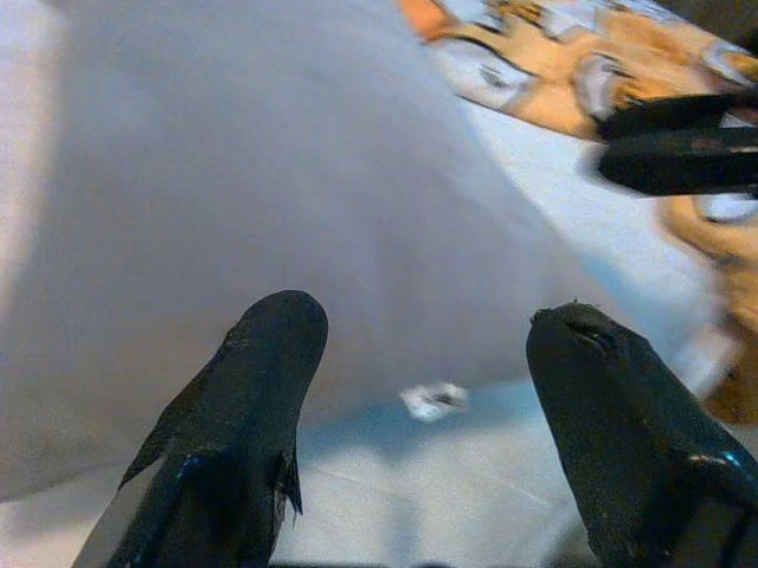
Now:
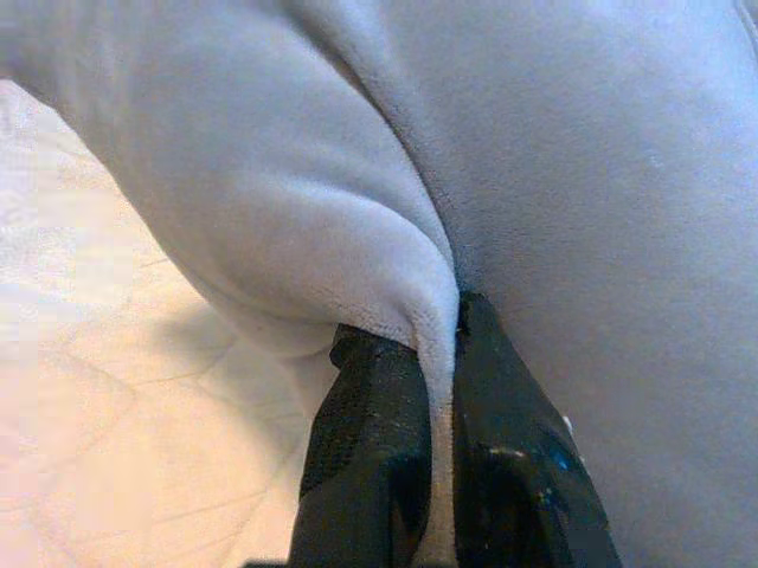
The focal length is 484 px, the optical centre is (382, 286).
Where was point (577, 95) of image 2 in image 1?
out of view
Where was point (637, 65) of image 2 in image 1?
out of view
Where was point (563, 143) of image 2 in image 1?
out of view
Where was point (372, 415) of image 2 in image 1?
on the gripper
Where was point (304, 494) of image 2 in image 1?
on the gripper
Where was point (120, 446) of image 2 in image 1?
out of view
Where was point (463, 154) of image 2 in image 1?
out of view
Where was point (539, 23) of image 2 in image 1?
out of view
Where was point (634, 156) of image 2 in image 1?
out of view
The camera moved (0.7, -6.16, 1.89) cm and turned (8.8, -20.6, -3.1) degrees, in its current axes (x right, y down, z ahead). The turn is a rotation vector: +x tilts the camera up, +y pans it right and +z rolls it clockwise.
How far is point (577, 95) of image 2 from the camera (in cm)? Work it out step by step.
In image 1: out of view, so can't triangulate
Estimated depth ≈ 8.4 cm
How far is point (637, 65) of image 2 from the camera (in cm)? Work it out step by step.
In image 1: out of view, so can't triangulate
Estimated depth ≈ 8.5 cm
